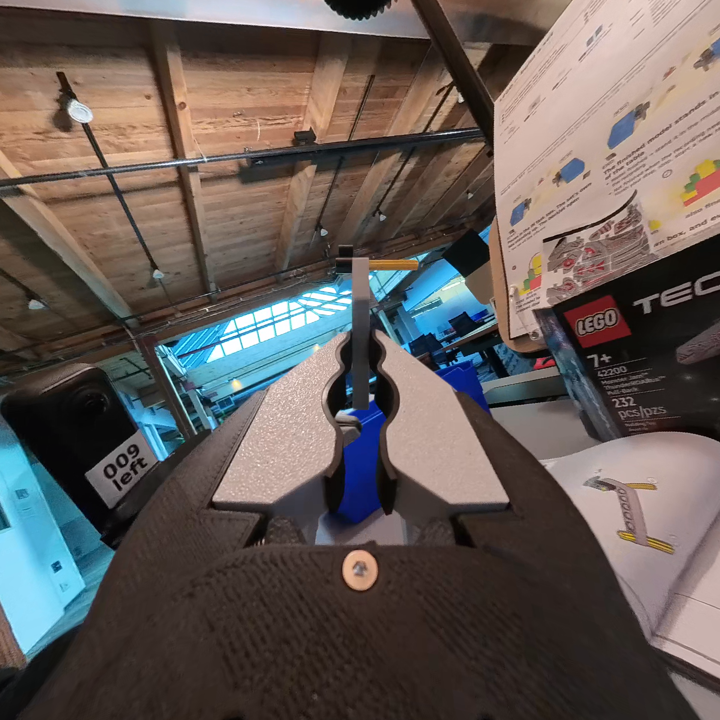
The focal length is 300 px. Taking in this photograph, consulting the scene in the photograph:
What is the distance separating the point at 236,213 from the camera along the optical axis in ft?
12.60

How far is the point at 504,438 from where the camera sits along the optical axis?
3.09 inches

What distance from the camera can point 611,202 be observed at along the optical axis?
316 mm

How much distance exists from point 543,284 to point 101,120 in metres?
3.33

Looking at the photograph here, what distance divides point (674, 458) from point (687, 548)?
5.2 cm

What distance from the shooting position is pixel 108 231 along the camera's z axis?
10.448 ft

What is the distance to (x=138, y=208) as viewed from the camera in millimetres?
3111

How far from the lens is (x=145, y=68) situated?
208.5 centimetres

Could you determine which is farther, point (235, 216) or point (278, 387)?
point (235, 216)

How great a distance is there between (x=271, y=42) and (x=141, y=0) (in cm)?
173.8

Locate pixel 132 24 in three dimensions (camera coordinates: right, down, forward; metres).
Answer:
(-1.403, -2.072, 1.866)

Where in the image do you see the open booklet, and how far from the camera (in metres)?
(623,518), 0.149 metres

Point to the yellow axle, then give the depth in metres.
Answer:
[393,265], 0.148 metres

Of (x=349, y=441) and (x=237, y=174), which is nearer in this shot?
(x=349, y=441)

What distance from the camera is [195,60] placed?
218.3 centimetres

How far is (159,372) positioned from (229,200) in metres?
2.83

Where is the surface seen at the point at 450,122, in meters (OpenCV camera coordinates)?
(1.259, -3.284, 4.182)

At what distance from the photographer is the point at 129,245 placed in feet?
11.49

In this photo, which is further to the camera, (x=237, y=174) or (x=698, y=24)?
(x=237, y=174)
